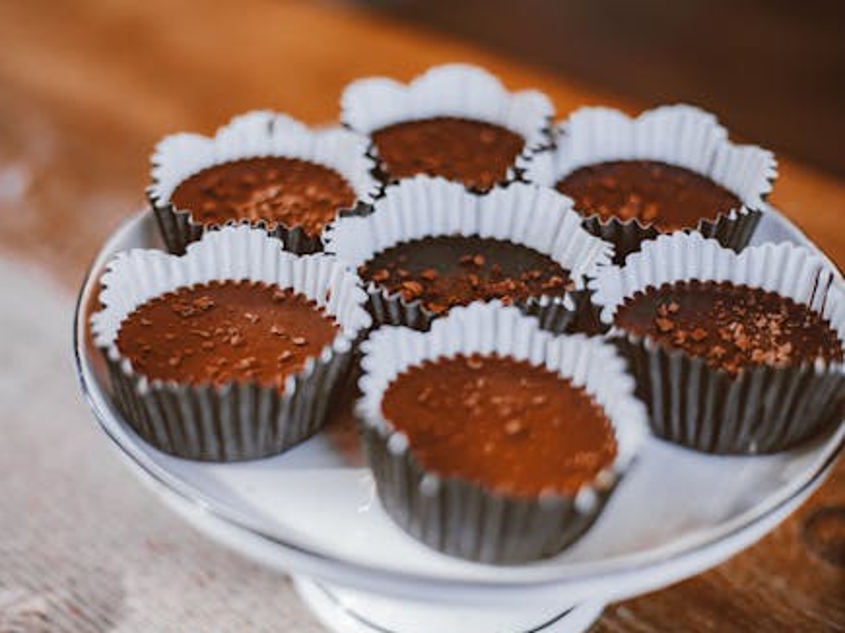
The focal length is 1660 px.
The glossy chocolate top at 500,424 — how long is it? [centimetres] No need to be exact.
6 centimetres
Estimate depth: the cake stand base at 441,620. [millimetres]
424 millimetres
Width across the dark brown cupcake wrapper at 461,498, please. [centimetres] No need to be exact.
6 centimetres
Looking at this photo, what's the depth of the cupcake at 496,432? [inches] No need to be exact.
15 inches
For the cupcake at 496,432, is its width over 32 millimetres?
yep
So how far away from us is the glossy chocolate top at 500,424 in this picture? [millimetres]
395 millimetres
